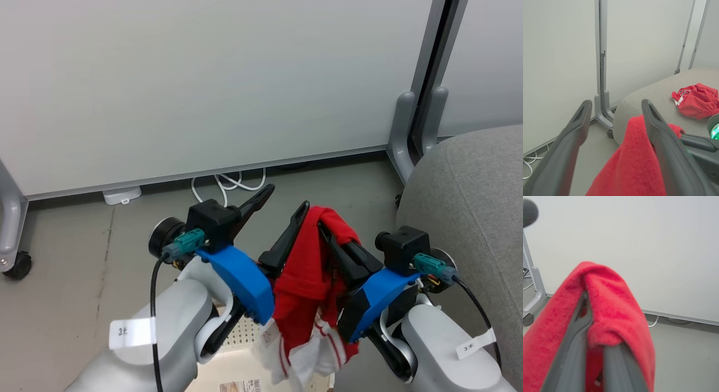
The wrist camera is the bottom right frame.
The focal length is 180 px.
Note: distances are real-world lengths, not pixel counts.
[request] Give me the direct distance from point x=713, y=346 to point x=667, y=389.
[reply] 27.5 cm
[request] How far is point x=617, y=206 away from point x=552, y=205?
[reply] 26.5 cm
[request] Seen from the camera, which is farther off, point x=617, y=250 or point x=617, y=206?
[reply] Point x=617, y=250
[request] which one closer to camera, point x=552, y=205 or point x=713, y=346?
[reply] Point x=552, y=205
